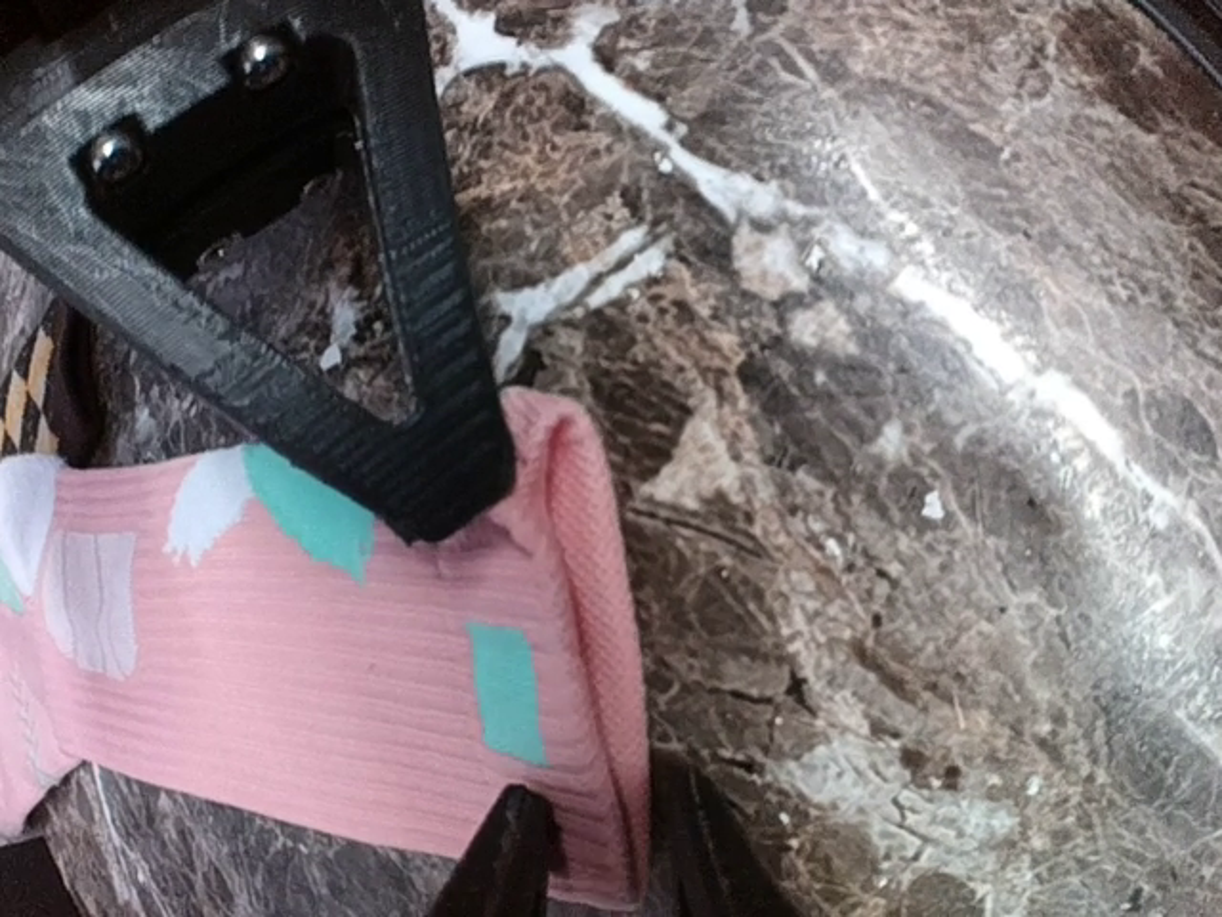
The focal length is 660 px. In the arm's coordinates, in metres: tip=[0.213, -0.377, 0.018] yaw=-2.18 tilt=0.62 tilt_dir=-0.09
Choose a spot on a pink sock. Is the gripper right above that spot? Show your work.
Pink sock: pixel (218, 631)
Spot straight below the gripper: (610, 808)
Offset right in the image ≈ -0.091 m
Offset up in the image ≈ 0.022 m
Image right, in the arm's axes = (cos(yaw), sin(yaw)) = (cos(-2.18), sin(-2.18)) = (-0.572, -0.820)
Image up, in the arm's axes = (-sin(yaw), cos(yaw)) = (0.820, -0.572)
Move = offset right * image right + offset up * image up = -0.091 * (-0.572, -0.820) + 0.022 * (0.820, -0.572) = (0.070, 0.062) m
Goal = tip + move = (0.213, -0.377) + (0.070, 0.062) = (0.283, -0.315) m
Length of the move = sqrt(0.070^2 + 0.062^2) = 0.094 m
Lined up (within 0.02 m)? 0.094 >= 0.02, so no
